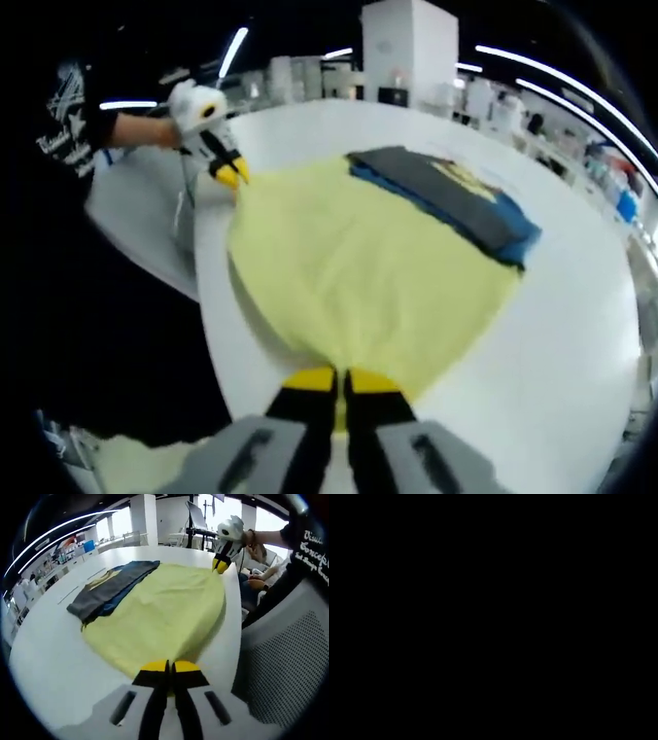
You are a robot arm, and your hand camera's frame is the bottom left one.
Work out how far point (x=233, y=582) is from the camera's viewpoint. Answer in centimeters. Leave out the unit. 29.8
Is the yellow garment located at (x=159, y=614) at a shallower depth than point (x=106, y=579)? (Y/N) Y.
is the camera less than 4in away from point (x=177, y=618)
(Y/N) N.
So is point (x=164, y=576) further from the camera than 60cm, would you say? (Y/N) N.
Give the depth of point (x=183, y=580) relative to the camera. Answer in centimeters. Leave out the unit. 29.5
